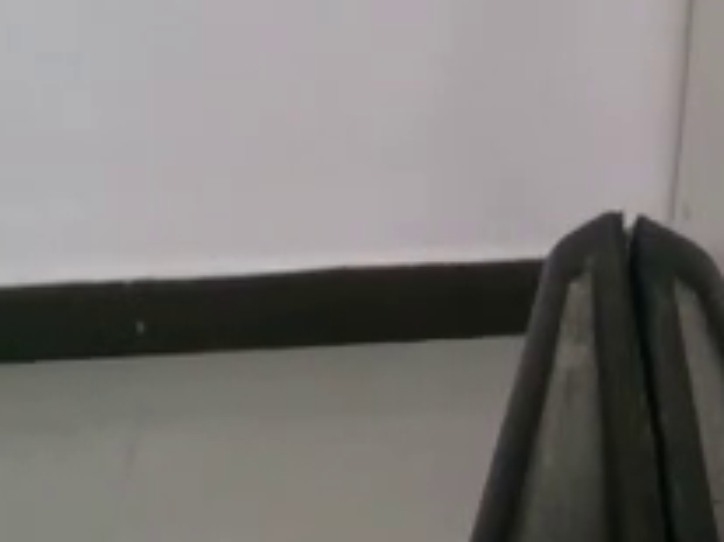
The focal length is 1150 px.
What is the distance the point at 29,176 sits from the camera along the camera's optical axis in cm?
85.2

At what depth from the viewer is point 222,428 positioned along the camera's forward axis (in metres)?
0.890

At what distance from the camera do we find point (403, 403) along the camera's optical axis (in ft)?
2.914

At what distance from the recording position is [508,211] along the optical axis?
2.847ft

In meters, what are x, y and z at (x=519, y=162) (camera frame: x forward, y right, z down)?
(0.841, 0.117, -0.081)

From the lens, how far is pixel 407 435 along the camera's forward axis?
0.868 meters

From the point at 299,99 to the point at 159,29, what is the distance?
0.332 ft

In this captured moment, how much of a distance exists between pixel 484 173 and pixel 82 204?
0.291 metres

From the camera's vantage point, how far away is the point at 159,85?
80.8cm

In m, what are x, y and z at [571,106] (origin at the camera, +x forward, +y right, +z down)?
(0.812, 0.151, -0.119)

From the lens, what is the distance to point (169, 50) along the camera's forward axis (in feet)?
2.598

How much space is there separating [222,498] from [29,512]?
5.36 inches

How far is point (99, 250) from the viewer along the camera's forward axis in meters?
0.890

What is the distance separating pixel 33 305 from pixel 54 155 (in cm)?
13.0

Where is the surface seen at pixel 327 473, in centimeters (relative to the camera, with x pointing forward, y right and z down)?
(85.3, -2.3, 14.9)

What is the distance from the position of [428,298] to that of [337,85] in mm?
191

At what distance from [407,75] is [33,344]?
367mm

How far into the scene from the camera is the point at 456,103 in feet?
2.663
